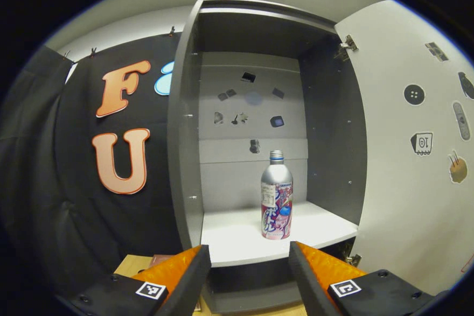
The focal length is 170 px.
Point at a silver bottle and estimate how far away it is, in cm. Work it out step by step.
Pixel: (278, 178)
Edge pixels: (261, 194), (292, 194)
Size in pixels = 292 - 261 = 31 px
True size ≈ 6.0 cm
Distance = focal length * true size / size in pixels = 170 * 6.0 / 31 = 32.9 cm
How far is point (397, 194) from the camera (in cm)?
23.3
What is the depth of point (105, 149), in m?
0.57
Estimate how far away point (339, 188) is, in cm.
43.5
